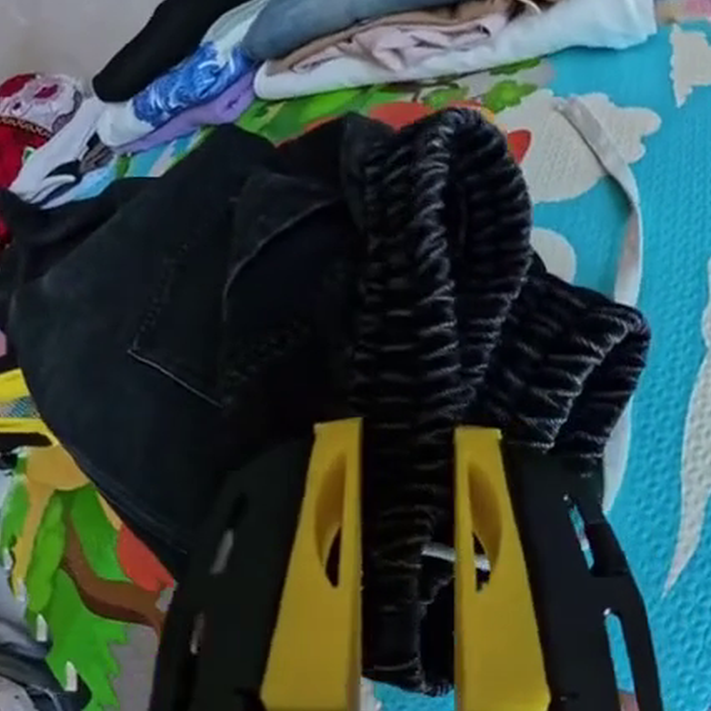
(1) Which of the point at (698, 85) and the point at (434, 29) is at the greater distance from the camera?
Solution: the point at (434, 29)
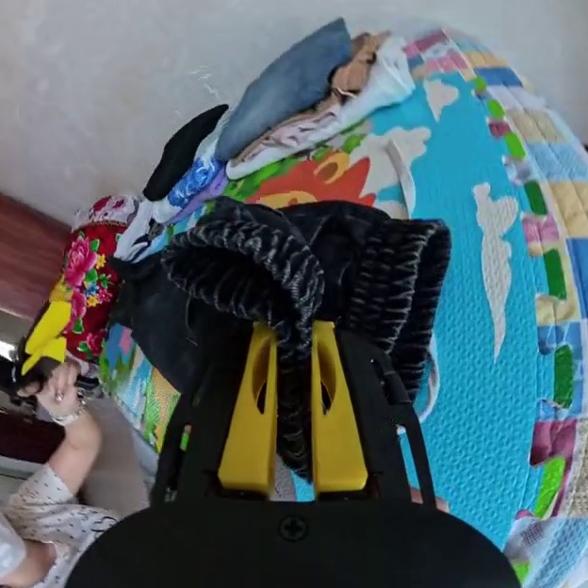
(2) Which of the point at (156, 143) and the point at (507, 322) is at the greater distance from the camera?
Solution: the point at (156, 143)
